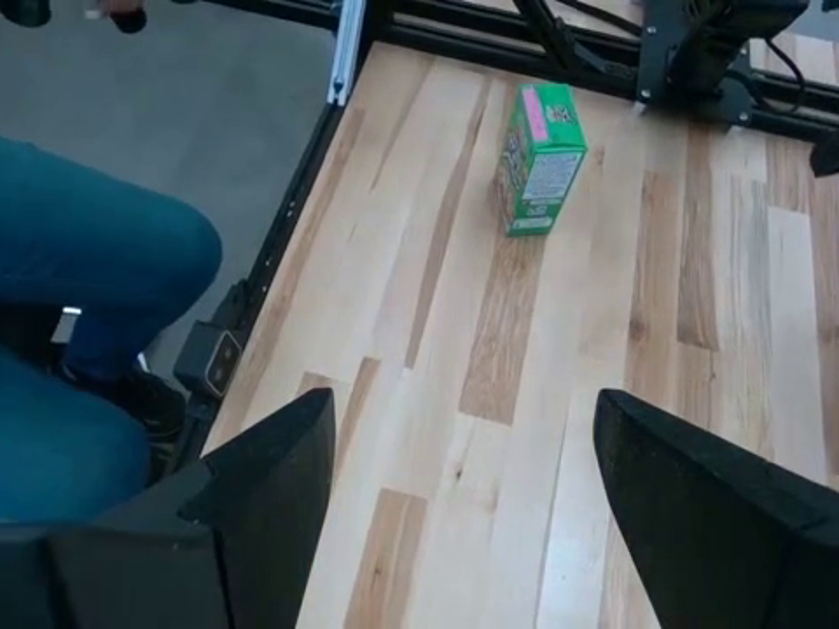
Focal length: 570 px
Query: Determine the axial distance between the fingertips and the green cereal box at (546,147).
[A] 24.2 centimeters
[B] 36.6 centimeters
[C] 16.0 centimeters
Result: [B]
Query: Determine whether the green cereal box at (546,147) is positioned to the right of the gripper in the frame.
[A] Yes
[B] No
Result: [A]
